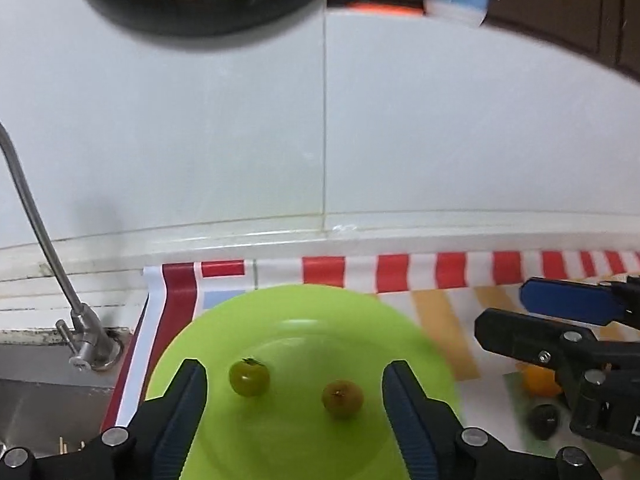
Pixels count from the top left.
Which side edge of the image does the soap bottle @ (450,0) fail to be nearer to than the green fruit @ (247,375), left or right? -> Left.
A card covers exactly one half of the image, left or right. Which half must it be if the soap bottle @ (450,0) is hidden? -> Right.
